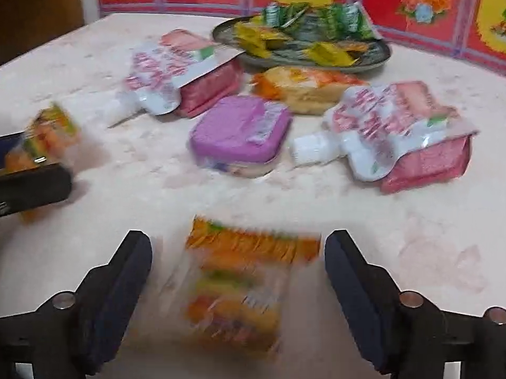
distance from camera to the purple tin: 16.2 centimetres
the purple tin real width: 4.6 centimetres
